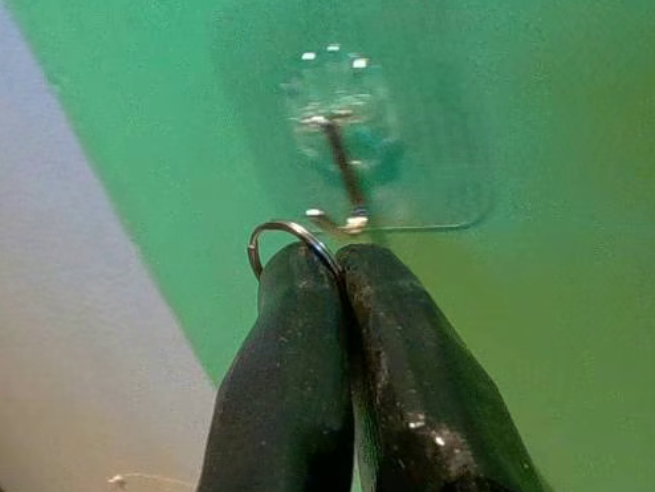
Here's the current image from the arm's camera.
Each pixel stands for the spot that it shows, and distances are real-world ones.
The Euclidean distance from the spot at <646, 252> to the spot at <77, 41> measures 13.8 cm.
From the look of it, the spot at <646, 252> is 9.2 cm from the camera.
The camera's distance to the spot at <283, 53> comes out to 10.5 cm.
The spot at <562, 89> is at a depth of 8.5 cm.
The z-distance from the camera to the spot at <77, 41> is 13.7 cm.
